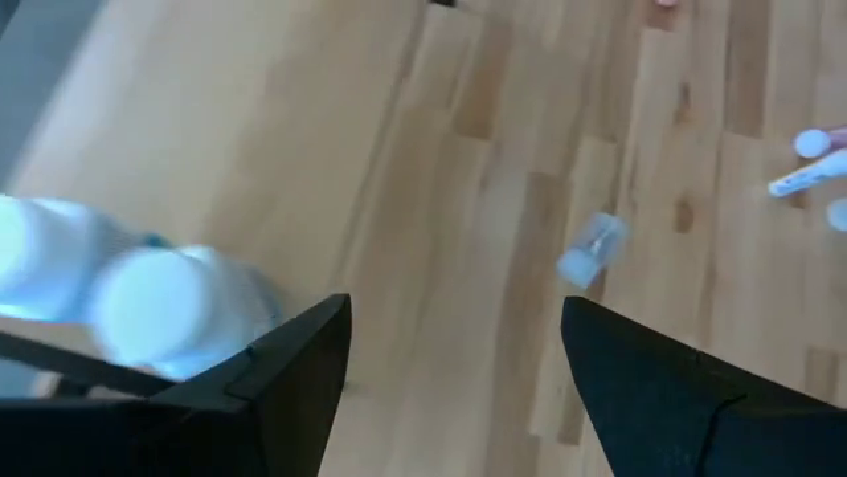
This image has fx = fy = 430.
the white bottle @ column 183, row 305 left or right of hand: Left
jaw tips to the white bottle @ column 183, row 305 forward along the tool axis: 3.1 cm
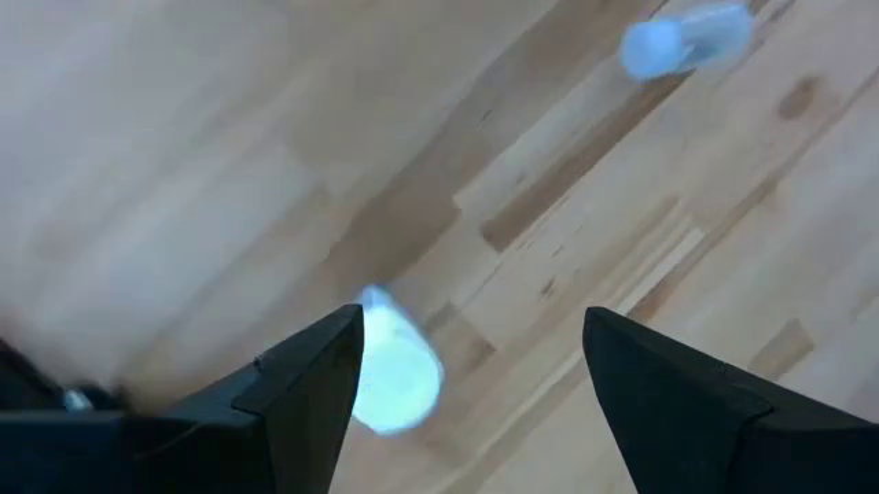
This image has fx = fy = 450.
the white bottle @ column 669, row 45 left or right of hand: Right
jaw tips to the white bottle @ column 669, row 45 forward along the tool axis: 17.4 cm
